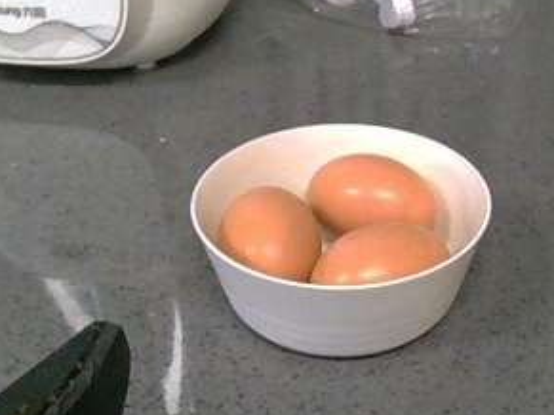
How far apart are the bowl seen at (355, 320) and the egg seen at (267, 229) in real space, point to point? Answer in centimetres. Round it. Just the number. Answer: 5
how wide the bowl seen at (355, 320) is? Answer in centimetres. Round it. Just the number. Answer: 11
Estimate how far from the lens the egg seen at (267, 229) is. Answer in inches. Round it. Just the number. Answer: 12
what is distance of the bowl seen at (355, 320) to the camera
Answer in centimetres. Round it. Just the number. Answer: 27
